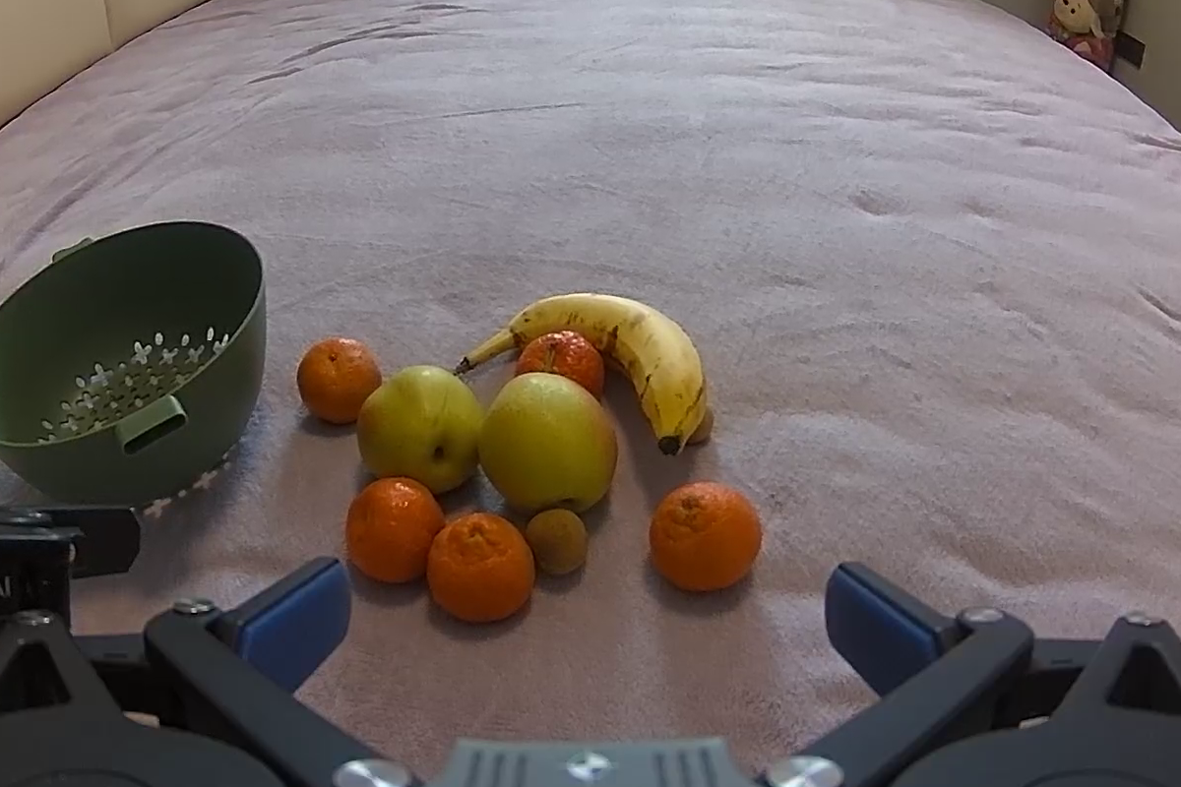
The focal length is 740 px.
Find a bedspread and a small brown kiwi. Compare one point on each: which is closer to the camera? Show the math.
Bedspread: pixel (897, 203), depth: about 55.9 cm
Small brown kiwi: pixel (557, 539), depth: about 30.6 cm
Depths: 30.6 < 55.9
Answer: small brown kiwi
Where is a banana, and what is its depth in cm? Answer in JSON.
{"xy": [651, 350], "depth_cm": 36.3}
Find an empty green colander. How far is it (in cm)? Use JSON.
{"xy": [109, 360], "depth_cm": 41.2}
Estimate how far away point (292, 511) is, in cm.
34.1
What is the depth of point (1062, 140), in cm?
71.7
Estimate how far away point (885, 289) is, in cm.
46.3
